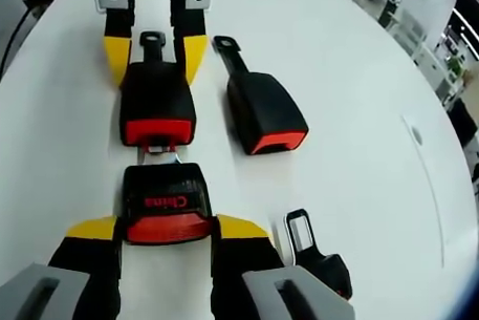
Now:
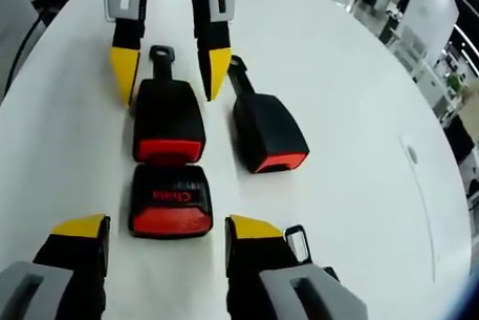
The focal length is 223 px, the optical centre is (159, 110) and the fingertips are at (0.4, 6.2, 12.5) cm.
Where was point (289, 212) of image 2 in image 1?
[289, 195]
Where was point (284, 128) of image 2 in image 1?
[281, 107]
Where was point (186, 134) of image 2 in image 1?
[175, 114]
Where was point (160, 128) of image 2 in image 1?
[152, 109]
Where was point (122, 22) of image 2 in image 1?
[112, 12]
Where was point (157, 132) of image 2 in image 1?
[147, 113]
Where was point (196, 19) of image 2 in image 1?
[173, 8]
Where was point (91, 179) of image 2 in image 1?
[82, 167]
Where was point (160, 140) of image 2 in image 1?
[148, 120]
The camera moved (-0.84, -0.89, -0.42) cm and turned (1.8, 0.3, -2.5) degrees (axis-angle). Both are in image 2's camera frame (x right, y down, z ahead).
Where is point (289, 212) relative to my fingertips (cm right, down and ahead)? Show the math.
Match in image 1: (289, 195)
Lens distortion: too large to triangulate
Depth ~ 14.9 cm
Right of the camera ~ 10.8 cm
Down from the camera ~ 8.5 cm
Offset = (right, down, depth) - fingertips = (10.8, 8.5, 14.9) - (0.4, 6.2, 12.5) = (10.4, 2.3, 2.4) cm
Is that point where the fingertips would close? no
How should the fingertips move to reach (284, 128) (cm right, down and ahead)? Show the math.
Match in image 1: (281, 107)
Lens distortion: too large to triangulate
Depth ~ 16.7 cm
Right of the camera ~ 10.6 cm
Down from the camera ~ 1.5 cm
Offset = (right, down, depth) - fingertips = (10.6, 1.5, 16.7) - (0.4, 6.2, 12.5) = (10.2, -4.7, 4.2) cm
Is that point where the fingertips would close? no
